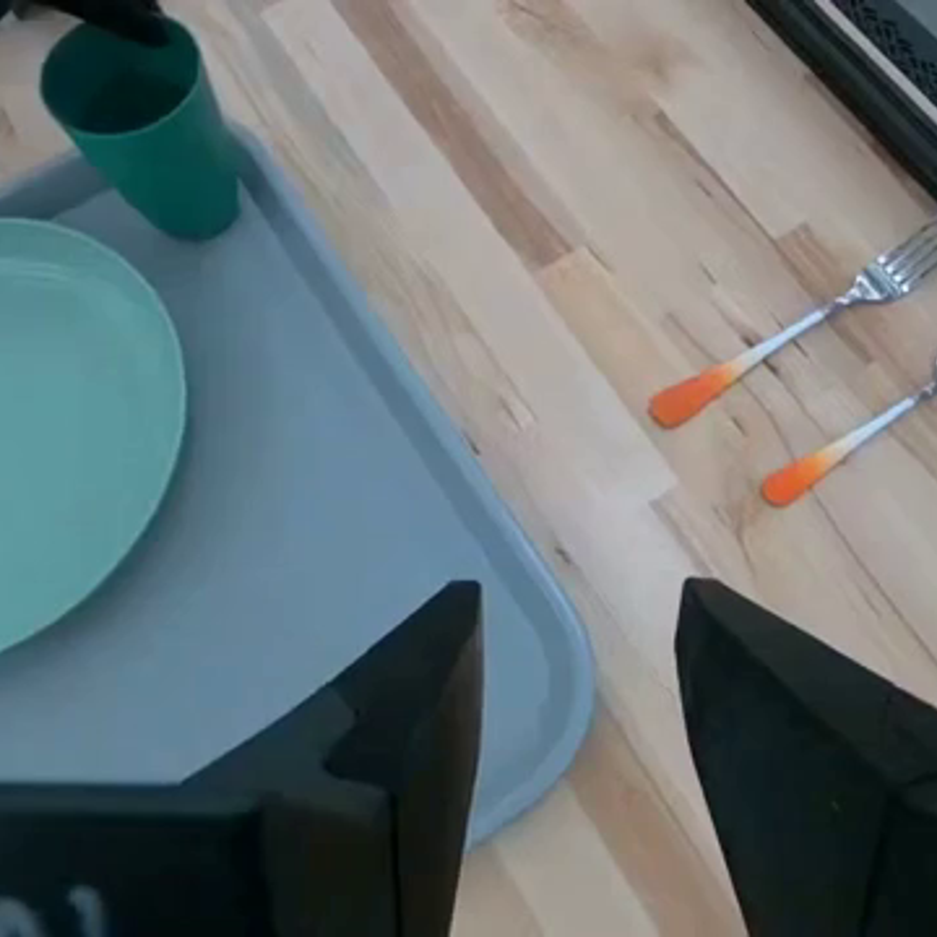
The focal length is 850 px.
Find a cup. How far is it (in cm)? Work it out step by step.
Location: (123, 89)
Opposite edges: (88, 160), (214, 97)
Span in pixels = sqrt((214 - 88)**2 + (160 - 97)**2) = 141 px
Real span ~ 7.1 cm
Distance from the camera = focal length * real span / span in pixels = 850 * 7.1 / 141 = 42.8 cm
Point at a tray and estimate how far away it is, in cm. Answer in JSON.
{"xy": [331, 508], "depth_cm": 44.5}
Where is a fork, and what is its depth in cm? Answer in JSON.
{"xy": [899, 269], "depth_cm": 47.8}
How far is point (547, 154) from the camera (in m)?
0.515
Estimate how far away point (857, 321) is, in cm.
47.0
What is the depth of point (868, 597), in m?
0.422
